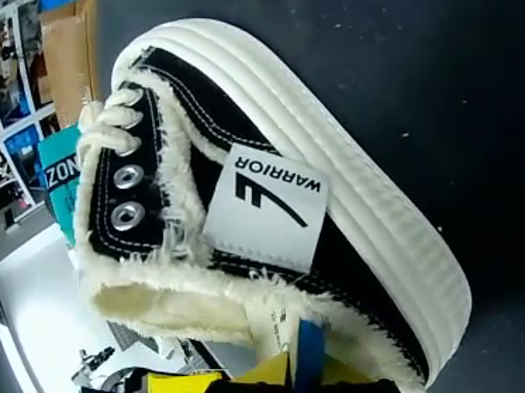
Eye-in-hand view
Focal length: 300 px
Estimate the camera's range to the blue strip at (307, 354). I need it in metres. That's 0.094 metres.
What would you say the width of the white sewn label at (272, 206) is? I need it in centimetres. Close to 3.5 centimetres.
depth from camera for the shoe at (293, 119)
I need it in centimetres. Around 10.5 centimetres.
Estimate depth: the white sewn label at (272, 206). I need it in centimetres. Estimated at 9.1 centimetres.
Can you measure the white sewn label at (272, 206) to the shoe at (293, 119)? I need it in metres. roughly 0.038 metres
